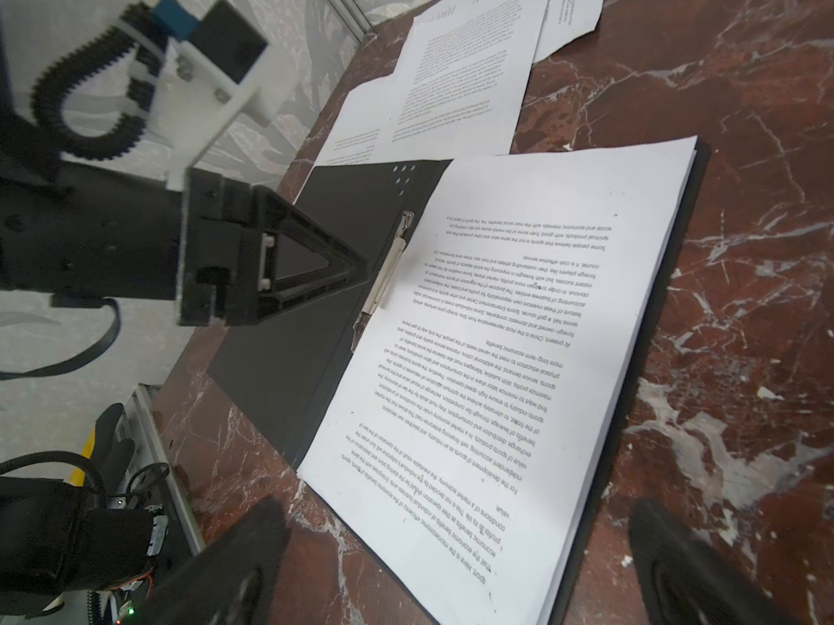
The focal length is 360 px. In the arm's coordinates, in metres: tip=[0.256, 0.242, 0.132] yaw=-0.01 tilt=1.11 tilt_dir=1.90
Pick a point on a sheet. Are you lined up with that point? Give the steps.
Sheet: pixel (457, 446)
Going straight down, the gripper lands at: (580, 523)
Offset right in the image ~ -0.071 m
Offset up in the image ~ 0.042 m
Image right, in the arm's axes = (cos(yaw), sin(yaw)) = (cos(-0.01), sin(-0.01)) = (1.000, -0.010)
Image up, in the arm's axes = (-sin(yaw), cos(yaw)) = (0.010, 1.000)
Move = offset right * image right + offset up * image up = -0.071 * (1.000, -0.010) + 0.042 * (0.010, 1.000) = (-0.071, 0.043) m
New position = tip + move = (0.256, 0.242) + (-0.071, 0.043) = (0.185, 0.285) m
Distance to move = sqrt((-0.071)**2 + 0.043**2) = 0.083 m
Lined up (within 0.02 m)? 0.083 >= 0.02, so no
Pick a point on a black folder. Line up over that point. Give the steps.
Black folder: pixel (279, 364)
Going straight down, the gripper lands at: (580, 523)
Offset right in the image ~ -0.289 m
Offset up in the image ~ 0.143 m
Image right, in the arm's axes = (cos(yaw), sin(yaw)) = (cos(-0.01), sin(-0.01)) = (1.000, -0.010)
Image up, in the arm's axes = (-sin(yaw), cos(yaw)) = (0.010, 1.000)
Move = offset right * image right + offset up * image up = -0.289 * (1.000, -0.010) + 0.143 * (0.010, 1.000) = (-0.288, 0.146) m
New position = tip + move = (0.256, 0.242) + (-0.288, 0.146) = (-0.032, 0.388) m
Distance to move = sqrt((-0.288)**2 + 0.146**2) = 0.323 m
Already lined up (within 0.02 m)? 0.323 >= 0.02, so no
